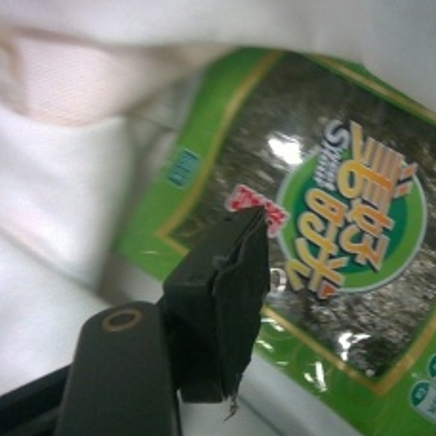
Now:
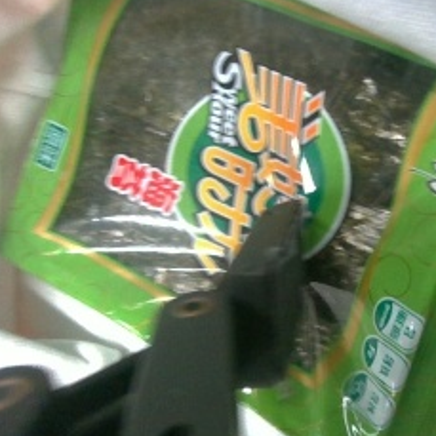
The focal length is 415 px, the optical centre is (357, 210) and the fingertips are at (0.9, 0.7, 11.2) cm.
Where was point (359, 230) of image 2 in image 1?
[429, 268]
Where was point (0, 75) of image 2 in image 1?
[149, 109]
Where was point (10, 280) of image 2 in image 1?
[117, 270]
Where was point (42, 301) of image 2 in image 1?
[139, 294]
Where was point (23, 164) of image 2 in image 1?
[154, 180]
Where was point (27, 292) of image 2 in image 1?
[128, 284]
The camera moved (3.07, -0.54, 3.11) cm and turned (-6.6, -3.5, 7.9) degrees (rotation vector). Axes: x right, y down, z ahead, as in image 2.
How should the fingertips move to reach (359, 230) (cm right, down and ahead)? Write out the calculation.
Same point in image 1: (429, 268)
Lens distortion: small
Corrected for the turn = (429, 268) rotated by (6.6, 3.5, -7.9) degrees = (459, 208)
Parallax in x = 459 − 359 = 100 px
Pixels from centre = 459 − 357 = 102 px
Depth = (focal length × move right − pixels from centre × move ahead) ÷ parallax = (415 × 3.07 − 102 × 3.11) ÷ 100 = (1274.05 − 317.22) ÷ 100 = 956.83 ÷ 100 = 9.6 cm
Right of the camera = (x − centre x) × depth ÷ focal length = (359 − 357) × 9.6 ÷ 415 = 0.0 cm
Down from the camera = (y − centre y) × depth ÷ focal length = (230 − 210) × 9.6 ÷ 415 = 0.5 cm
From the fingertips = (right, down, depth) − fingertips = (0.0, 0.5, 9.6) − (0.9, 0.7, 11.2) = (-0.9, -0.2, -1.6) cm
Between the fingers? yes
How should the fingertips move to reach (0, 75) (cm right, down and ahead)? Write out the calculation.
Same point in image 1: (149, 109)
Lens distortion: small
Corrected for the turn = (149, 109) rotated by (6.6, 3.5, -7.9) degrees = (159, 89)
Parallax in x = 159 − 0 = 159 px
Pixels from centre = 159 − 357 = -198 px
Depth = (focal length × move right − pixels from centre × move ahead) ÷ parallax = (415 × 3.07 − (-198) × 3.11) ÷ 159 = (1274.05 − (-615.78)) ÷ 159 = 1889.83 ÷ 159 = 11.9 cm
Right of the camera = (x − centre x) × depth ÷ focal length = (0 − 357) × 11.9 ÷ 415 = -10.2 cm
Down from the camera = (y − centre y) × depth ÷ focal length = (75 − 210) × 11.9 ÷ 415 = -3.9 cm
From the fingertips = (right, down, depth) − fingertips = (-10.2, -3.9, 11.9) − (0.9, 0.7, 11.2) = (-11.1, -4.6, 0.7) cm
Between the fingers? no
